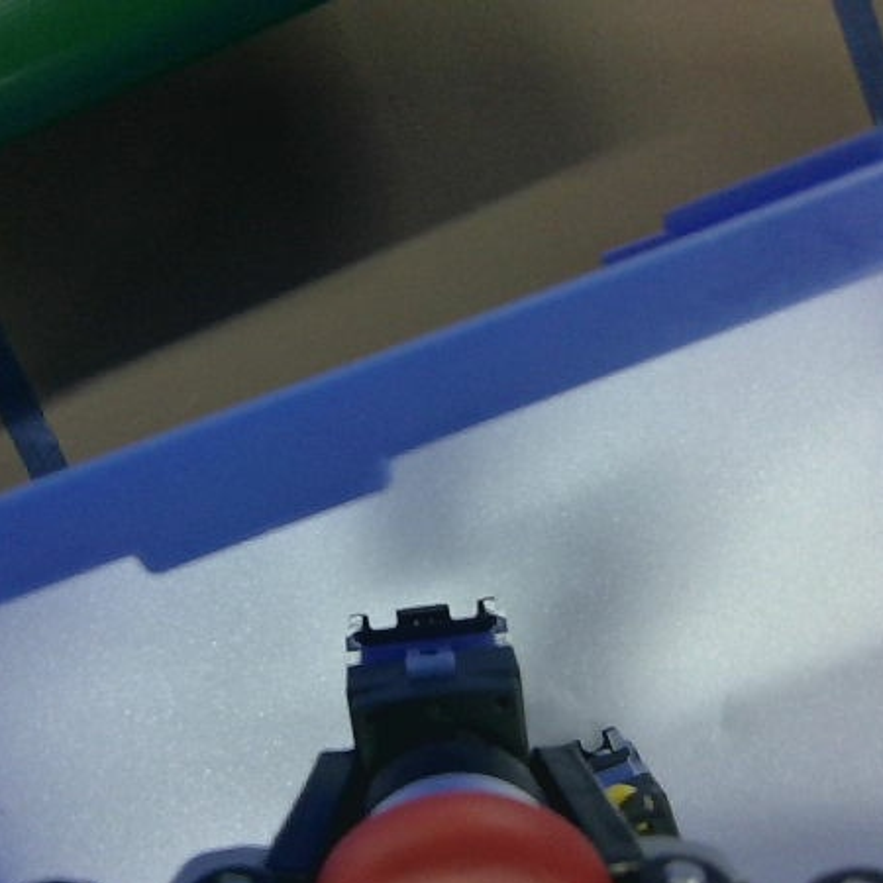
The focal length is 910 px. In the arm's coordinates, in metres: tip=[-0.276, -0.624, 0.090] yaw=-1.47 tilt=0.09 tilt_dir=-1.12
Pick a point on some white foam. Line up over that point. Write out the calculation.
White foam: at (732, 540)
Spot straight below the gripper: (404, 685)
Offset right in the image ≈ 0.082 m
Offset up in the image ≈ 0.033 m
Image right, in the arm's axes = (cos(yaw), sin(yaw)) = (cos(-1.47), sin(-1.47)) = (0.101, -0.995)
Image up, in the arm's axes = (-sin(yaw), cos(yaw)) = (0.995, 0.101)
Move = offset right · image right + offset up · image up = 0.082 · (0.101, -0.995) + 0.033 · (0.995, 0.101) = (0.041, -0.078) m
Goal = tip + move = (-0.276, -0.624) + (0.041, -0.078) = (-0.235, -0.702) m
Length of the move = √(0.041² + (-0.078)²) = 0.088 m
Lined up before moving (within 0.02 m)? 0.088 ≥ 0.02, so no
